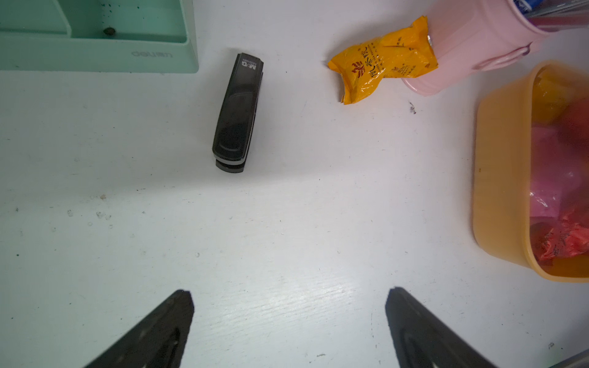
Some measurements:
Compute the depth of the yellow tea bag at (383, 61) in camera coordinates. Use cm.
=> 21.6cm
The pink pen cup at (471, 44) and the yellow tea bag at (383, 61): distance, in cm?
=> 8.1cm
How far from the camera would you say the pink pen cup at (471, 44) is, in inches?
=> 7.9in
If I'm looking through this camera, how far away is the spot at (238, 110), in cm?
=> 18.1cm
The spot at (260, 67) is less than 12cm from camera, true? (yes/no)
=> no
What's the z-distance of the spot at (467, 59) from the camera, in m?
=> 0.214m
